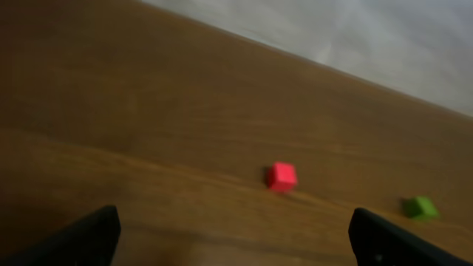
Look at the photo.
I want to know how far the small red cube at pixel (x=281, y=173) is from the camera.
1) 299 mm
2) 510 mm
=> 1
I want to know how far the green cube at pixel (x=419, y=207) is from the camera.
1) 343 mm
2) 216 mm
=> 1
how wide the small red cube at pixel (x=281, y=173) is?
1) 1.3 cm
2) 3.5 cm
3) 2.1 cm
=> 2
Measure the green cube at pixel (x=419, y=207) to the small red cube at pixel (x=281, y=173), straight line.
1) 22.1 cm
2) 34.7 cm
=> 1
